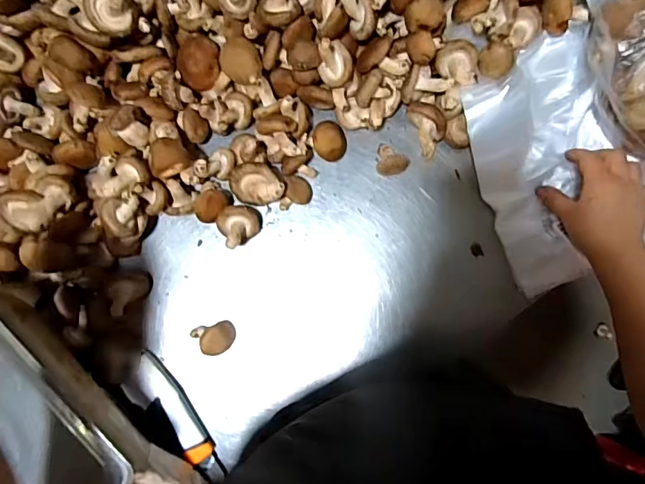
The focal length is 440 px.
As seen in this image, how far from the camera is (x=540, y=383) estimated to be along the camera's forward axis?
0.974 m

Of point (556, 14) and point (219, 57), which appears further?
point (219, 57)

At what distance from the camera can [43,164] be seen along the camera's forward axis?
48.8 centimetres

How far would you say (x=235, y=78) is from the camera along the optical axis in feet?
1.620

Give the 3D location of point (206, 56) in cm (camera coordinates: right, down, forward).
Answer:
(-12.5, -20.0, 48.6)

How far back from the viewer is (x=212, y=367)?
0.506 meters

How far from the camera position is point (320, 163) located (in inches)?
20.42

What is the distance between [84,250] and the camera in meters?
0.497

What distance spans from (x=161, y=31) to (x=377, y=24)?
9.49 inches

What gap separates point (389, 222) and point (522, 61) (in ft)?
0.724

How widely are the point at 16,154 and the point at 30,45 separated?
0.125m

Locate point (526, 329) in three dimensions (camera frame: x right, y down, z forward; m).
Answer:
(0.475, 0.204, 1.001)

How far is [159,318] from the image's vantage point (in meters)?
0.512

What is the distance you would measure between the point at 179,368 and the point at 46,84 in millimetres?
353

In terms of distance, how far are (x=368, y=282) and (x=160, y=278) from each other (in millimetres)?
240

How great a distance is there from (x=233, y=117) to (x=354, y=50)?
0.154 m

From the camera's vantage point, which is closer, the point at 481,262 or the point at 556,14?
the point at 556,14

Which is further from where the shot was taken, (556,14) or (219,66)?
(219,66)

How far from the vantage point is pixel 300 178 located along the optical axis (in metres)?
0.512

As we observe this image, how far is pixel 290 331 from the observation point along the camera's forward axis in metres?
0.513

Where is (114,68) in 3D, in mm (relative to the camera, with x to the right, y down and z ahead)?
(-232, -194, 508)
